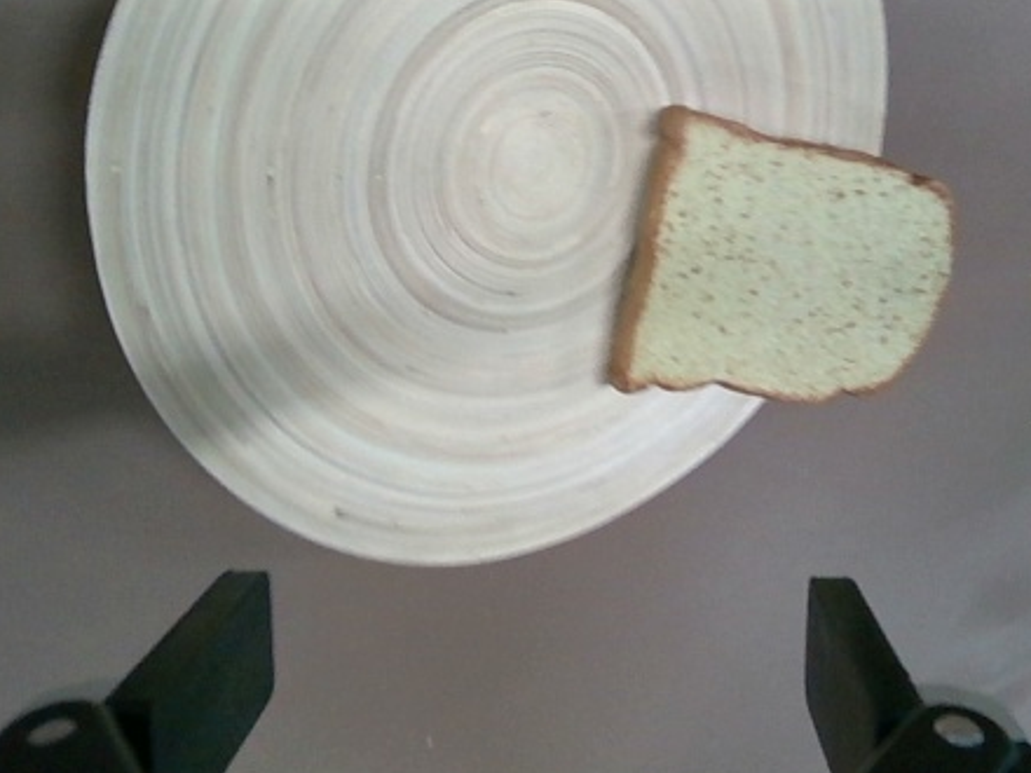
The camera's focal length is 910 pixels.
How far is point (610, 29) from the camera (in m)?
0.335
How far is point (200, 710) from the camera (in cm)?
12.4
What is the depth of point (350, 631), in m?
0.378
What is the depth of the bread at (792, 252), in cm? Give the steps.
Real span ≈ 10.8 cm
Opposite edges: (762, 395), (815, 143)
Span in the image = √((815 - 762)² + (395 - 143)²) = 258 px
Depth = focal length × real span / span in the image = 910 × 10.8 / 258 = 38.1 cm
